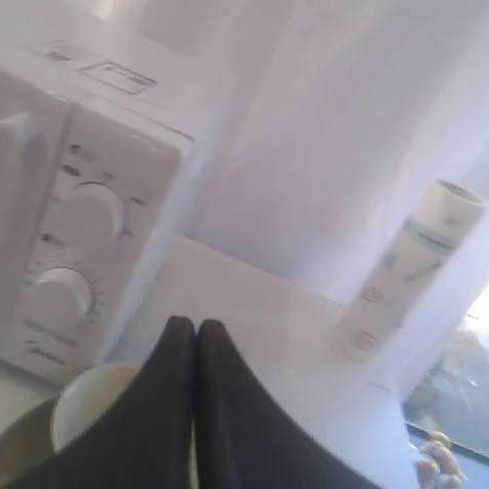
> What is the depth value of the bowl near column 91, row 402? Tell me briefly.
Roughly 42.6 cm from the viewpoint.
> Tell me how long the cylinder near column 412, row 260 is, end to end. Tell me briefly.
close to 26.1 cm
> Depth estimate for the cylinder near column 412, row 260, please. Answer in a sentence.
The cylinder near column 412, row 260 sits about 61.2 cm away.
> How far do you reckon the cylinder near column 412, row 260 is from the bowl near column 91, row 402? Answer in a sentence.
They're about 41.0 cm apart.
